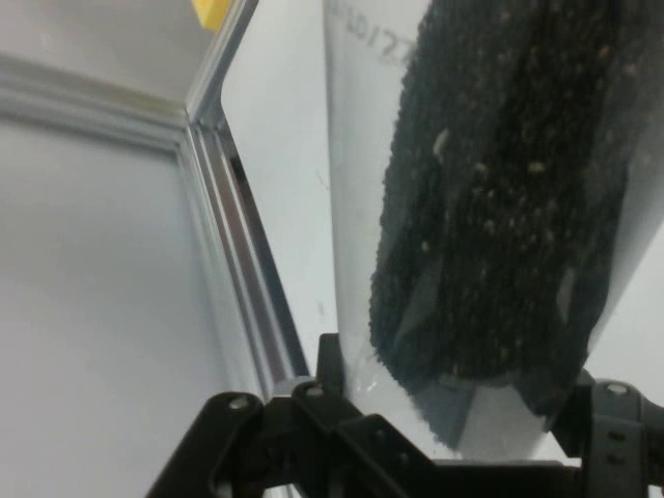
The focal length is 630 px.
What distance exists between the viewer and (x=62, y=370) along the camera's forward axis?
62.9 centimetres

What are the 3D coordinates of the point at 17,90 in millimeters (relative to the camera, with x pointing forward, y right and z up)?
(848, -422, 211)

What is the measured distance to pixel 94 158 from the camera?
887 mm

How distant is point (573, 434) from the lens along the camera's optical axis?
0.475ft

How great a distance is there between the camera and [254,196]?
689 mm

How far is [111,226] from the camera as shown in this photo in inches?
31.89

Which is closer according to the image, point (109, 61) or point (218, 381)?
point (218, 381)

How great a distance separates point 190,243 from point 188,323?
14.5cm

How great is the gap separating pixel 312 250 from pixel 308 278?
1.02 inches

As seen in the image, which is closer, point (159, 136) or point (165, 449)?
point (165, 449)

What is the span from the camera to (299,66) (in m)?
0.646

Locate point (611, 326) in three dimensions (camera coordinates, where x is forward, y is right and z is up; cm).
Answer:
(32.5, 14.3, -4.0)

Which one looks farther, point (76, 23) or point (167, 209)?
point (76, 23)

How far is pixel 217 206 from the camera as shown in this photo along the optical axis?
2.915 feet

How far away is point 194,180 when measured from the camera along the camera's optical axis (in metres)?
0.924

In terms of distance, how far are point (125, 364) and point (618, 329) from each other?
20.31 inches

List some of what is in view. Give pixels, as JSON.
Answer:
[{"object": "jar", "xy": [497, 208]}]

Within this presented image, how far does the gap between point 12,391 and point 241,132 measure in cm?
36.5
